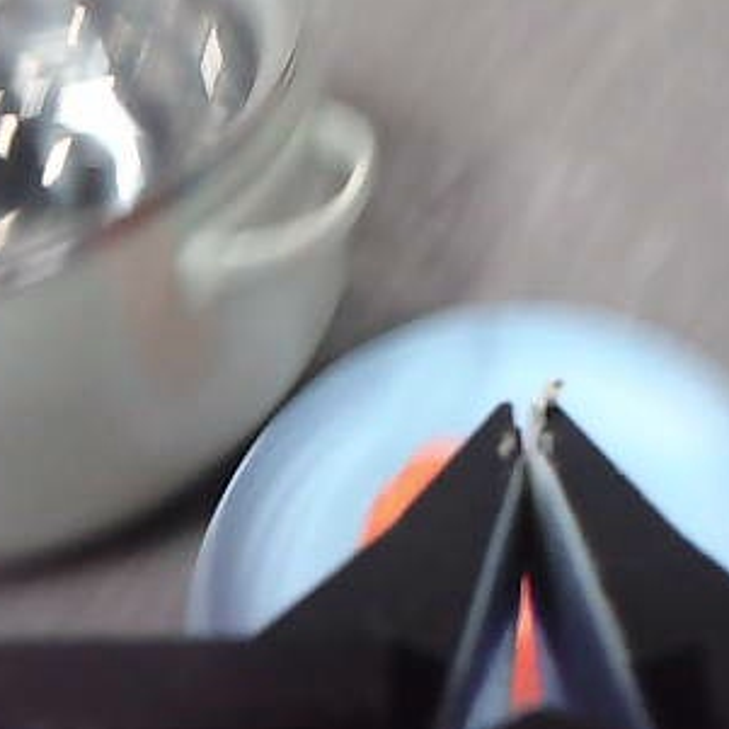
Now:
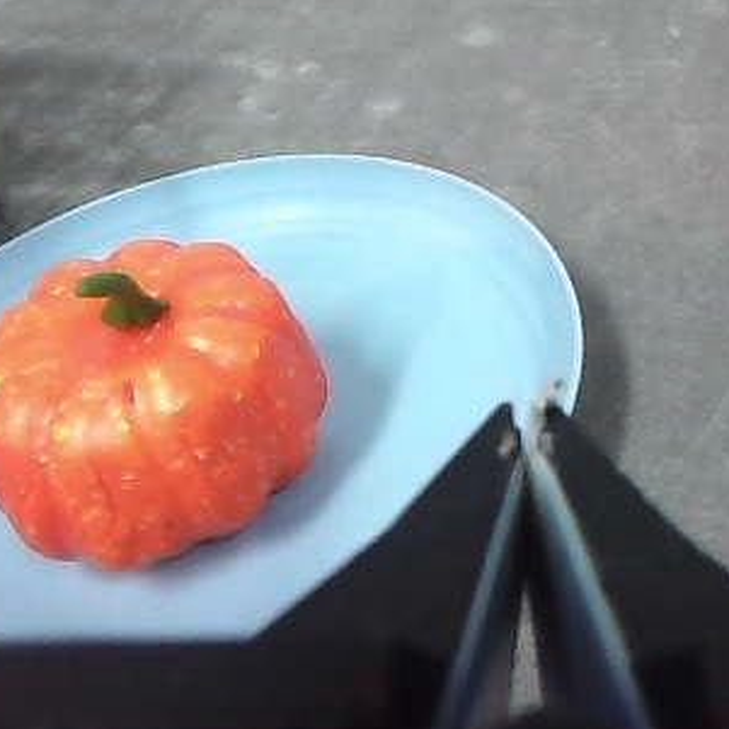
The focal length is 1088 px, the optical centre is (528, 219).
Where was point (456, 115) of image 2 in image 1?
[719, 270]
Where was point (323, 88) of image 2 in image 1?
[603, 202]
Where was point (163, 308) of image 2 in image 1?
hidden
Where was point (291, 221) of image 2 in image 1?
[578, 369]
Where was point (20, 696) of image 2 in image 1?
on the gripper
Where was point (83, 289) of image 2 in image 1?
hidden
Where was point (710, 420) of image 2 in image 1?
out of view
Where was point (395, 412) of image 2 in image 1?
hidden
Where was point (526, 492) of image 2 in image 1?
on the gripper
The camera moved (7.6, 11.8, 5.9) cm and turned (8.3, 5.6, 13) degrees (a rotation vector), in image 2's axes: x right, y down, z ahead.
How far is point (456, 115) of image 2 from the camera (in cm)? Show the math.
Same point in image 1: (719, 270)
Lens distortion: small
Corrected for the turn = (719, 270) rotated by (-8.3, -5.6, -13) degrees = (638, 394)
Parallax in y = 394 - 115 = 279 px
Pixels from centre = 394 - 219 = 175 px
Depth = (focal length * move down - pixels from centre * move ahead) / parallax = (1088 * 11.8 - 175 * 5.9) / 279 = (12838.4 - 1032.5) / 279 = 11805.9 / 279 = 42.3 cm
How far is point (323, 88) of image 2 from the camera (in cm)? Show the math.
Same point in image 1: (603, 202)
Lens distortion: small
Corrected for the turn = (603, 202) rotated by (-8.3, -5.6, -13) degrees = (510, 355)
Parallax in y = 355 - 88 = 267 px
Pixels from centre = 355 - 219 = 136 px
Depth = (focal length * move down - pixels from centre * move ahead) / parallax = (1088 * 11.8 - 136 * 5.9) / 267 = (12838.4 - 802.4) / 267 = 12036 / 267 = 45.1 cm
